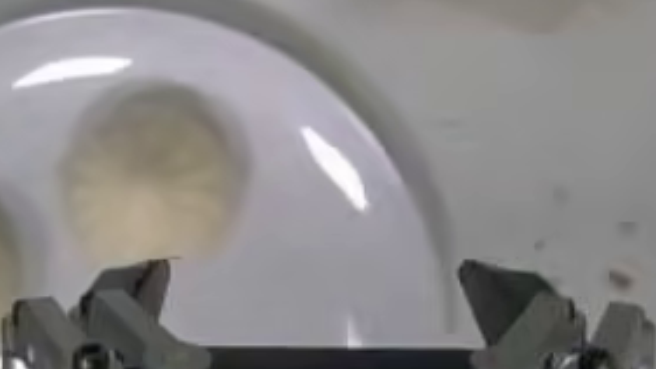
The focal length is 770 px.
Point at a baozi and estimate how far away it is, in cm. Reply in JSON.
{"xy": [148, 169], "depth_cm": 37.8}
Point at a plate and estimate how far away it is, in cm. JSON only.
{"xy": [297, 246], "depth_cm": 38.6}
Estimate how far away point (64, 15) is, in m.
0.362
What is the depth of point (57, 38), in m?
0.363
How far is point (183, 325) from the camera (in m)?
0.375
